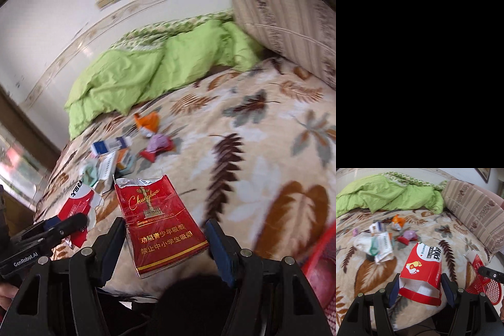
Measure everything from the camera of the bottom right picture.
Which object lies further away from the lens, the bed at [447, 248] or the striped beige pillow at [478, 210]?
the striped beige pillow
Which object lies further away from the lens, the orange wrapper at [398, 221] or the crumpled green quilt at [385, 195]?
the crumpled green quilt
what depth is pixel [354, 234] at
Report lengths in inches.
10.5 in
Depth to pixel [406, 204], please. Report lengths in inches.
22.3 in
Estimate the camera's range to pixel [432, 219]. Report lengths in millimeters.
534 mm
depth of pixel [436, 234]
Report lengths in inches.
15.9 in
